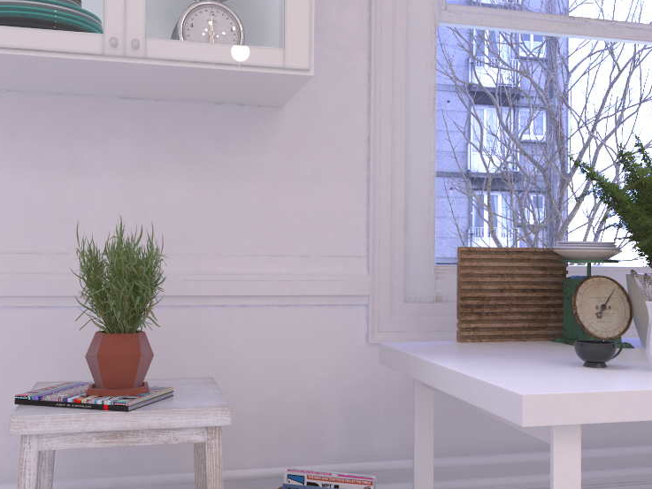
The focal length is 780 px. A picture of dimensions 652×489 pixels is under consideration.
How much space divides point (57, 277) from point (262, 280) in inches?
20.3

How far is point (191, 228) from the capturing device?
6.83 feet

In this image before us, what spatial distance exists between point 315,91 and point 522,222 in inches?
94.5

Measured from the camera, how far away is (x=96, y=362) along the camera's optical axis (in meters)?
1.53

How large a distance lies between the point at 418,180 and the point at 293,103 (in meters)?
0.43

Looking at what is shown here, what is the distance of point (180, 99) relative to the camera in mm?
2064

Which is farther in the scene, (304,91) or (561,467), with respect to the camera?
(304,91)

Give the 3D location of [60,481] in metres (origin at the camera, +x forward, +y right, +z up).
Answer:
(1.95, -0.65, -0.58)

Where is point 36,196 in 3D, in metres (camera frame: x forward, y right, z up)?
(2.00, -0.73, 0.12)

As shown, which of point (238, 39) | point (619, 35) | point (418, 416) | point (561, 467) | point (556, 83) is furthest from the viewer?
point (556, 83)

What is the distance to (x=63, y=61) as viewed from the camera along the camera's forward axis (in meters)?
1.68

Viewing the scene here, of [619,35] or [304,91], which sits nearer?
[304,91]

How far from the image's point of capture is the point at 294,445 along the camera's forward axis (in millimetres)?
2139

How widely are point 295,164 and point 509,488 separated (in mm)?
1126

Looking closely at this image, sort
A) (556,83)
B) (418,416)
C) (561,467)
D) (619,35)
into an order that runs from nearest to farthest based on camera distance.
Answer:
(561,467) → (418,416) → (619,35) → (556,83)

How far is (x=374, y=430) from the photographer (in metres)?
2.19

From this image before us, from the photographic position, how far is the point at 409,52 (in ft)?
7.45

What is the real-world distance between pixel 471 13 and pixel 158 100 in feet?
3.34

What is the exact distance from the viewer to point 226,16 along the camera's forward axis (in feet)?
5.63

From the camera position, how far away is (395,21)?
2224mm

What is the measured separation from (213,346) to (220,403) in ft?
1.78

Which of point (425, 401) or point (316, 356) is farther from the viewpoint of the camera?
point (316, 356)

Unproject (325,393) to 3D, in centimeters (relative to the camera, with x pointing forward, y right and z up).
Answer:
(216, 0, -41)
